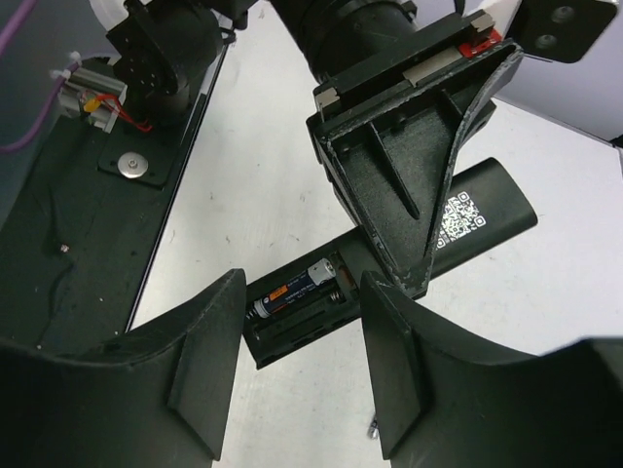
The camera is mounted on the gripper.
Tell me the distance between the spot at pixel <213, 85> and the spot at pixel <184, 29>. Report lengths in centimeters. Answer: 15.9
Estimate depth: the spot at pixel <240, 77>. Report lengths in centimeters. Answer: 49.2
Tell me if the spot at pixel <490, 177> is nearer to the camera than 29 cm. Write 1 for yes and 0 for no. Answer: 1
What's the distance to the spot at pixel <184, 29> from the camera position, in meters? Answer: 0.317
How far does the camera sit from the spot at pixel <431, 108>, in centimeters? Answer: 18.1
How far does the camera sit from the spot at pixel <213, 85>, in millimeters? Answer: 475
